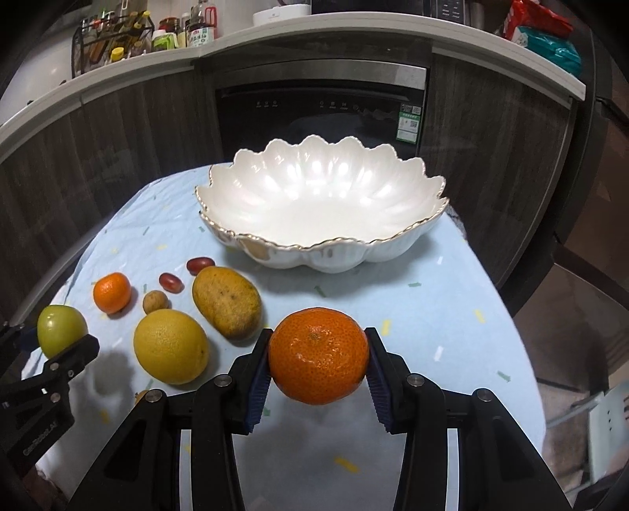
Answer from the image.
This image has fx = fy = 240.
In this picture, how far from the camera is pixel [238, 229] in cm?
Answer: 25.9
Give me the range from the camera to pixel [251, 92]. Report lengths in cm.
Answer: 50.4
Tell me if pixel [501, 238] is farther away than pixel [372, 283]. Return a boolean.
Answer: true
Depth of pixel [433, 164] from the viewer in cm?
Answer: 44.7
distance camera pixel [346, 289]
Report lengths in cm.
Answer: 21.9
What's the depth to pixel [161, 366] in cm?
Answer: 12.3
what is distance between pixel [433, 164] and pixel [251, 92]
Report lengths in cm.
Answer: 50.0
